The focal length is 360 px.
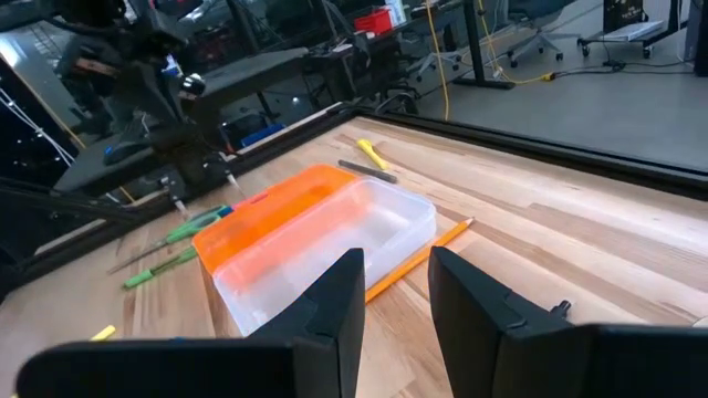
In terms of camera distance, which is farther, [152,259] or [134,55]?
[152,259]

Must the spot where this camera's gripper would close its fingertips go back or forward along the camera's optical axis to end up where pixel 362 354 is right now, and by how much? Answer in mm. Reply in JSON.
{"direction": "forward", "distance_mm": 172}

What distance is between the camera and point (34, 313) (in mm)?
518

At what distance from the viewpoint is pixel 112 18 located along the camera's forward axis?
1.459 ft

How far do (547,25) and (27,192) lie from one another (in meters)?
4.531

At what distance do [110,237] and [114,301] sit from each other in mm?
241

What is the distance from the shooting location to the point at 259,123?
3.737 metres

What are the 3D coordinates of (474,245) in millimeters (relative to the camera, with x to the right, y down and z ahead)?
(109, 45, 345)

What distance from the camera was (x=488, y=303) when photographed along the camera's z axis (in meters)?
0.068

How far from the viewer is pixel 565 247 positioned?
0.307 meters

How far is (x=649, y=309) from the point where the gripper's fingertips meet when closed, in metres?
0.231

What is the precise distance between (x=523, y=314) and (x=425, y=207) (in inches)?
12.10

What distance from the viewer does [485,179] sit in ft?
1.435

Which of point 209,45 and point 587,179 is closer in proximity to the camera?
point 587,179

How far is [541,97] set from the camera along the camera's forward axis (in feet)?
9.199

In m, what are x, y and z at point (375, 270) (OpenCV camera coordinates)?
(0.014, 0.067, 0.336)

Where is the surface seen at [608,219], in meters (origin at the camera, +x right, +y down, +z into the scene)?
(0.221, 0.018, 0.317)

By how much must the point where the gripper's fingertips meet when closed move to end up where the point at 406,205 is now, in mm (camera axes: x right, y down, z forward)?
(40, -12, 285)

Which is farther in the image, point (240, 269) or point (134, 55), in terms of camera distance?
point (134, 55)

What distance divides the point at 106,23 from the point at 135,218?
359mm

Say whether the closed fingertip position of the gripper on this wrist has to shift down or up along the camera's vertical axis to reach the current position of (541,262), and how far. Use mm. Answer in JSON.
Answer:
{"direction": "down", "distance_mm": 35}

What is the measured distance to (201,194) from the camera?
70.7cm

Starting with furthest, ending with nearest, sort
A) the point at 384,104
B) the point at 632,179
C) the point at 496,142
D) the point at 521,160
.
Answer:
the point at 384,104, the point at 496,142, the point at 521,160, the point at 632,179

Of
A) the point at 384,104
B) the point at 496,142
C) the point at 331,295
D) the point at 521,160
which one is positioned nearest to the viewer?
the point at 331,295

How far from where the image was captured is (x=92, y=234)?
661 mm

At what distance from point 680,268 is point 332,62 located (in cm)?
247.4

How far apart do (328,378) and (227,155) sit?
35.84 inches
